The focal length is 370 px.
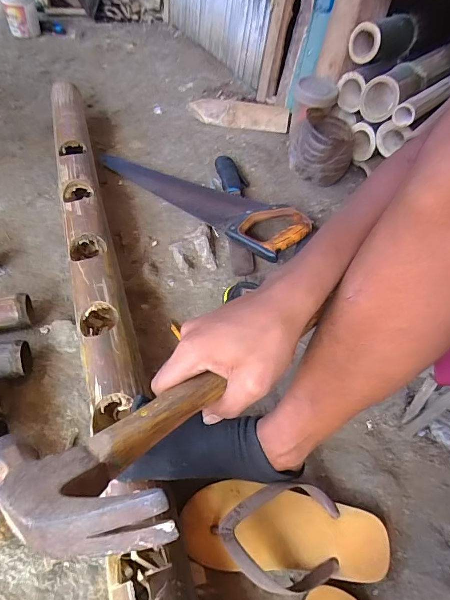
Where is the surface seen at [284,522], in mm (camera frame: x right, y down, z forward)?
(70, 262, 441)

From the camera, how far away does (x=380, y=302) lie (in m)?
0.26

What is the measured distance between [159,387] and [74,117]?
834 millimetres

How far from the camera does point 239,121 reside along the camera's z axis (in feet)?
3.47

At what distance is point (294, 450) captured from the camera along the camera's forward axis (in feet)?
1.30

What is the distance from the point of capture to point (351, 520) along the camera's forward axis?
0.46 meters

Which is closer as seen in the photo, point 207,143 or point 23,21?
point 207,143

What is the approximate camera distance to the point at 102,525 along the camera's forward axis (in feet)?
0.57

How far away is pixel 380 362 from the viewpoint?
29.0cm

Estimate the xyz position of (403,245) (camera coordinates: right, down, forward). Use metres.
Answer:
(0.110, -0.034, 0.233)

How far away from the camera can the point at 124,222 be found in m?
0.77

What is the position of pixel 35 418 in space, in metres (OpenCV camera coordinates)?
(-0.260, 0.162, 0.505)

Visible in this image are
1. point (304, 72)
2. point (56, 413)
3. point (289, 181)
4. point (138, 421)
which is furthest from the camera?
point (304, 72)

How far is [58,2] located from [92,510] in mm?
2016

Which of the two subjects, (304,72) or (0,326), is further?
(304,72)

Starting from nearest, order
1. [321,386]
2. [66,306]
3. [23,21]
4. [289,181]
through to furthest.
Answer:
[321,386]
[66,306]
[289,181]
[23,21]

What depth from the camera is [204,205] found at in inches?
31.32

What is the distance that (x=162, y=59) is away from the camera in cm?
136.1

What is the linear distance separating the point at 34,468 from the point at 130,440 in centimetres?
5.5

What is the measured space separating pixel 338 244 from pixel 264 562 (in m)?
0.36

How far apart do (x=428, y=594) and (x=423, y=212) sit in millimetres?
459

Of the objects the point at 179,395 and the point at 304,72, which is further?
the point at 304,72

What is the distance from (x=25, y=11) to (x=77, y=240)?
1.24 meters
